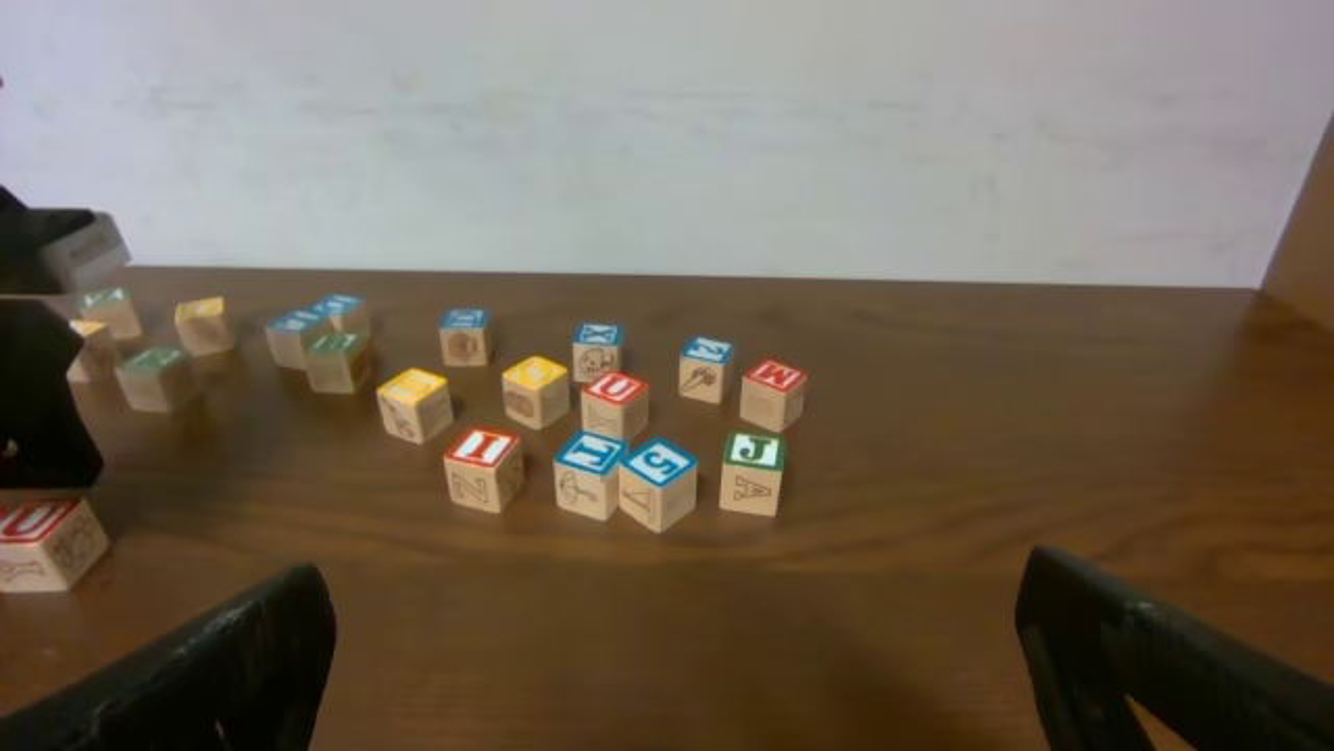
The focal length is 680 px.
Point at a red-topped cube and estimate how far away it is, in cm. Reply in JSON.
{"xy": [42, 539], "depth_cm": 28.8}
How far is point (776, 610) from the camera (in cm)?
29.8
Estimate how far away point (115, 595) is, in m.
0.300
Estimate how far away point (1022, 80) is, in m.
0.542
